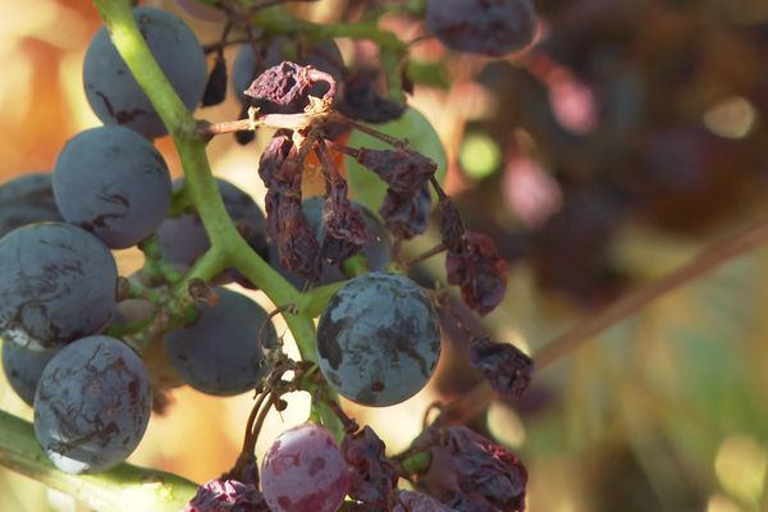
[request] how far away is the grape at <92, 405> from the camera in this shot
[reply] 18.1 cm.
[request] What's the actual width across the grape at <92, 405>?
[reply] 1.2 cm.
